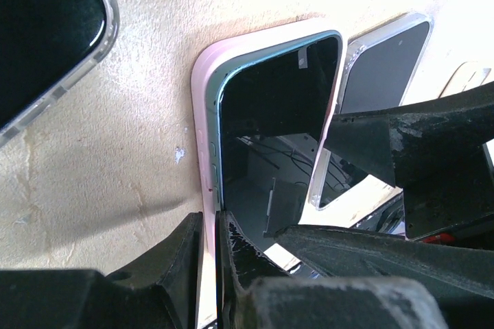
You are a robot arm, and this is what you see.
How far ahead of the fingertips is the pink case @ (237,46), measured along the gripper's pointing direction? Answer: 24 mm
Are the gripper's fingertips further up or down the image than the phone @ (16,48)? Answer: down
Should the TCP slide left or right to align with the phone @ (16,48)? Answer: left
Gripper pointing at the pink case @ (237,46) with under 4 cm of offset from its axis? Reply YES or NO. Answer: NO
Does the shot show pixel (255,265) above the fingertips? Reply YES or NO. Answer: NO
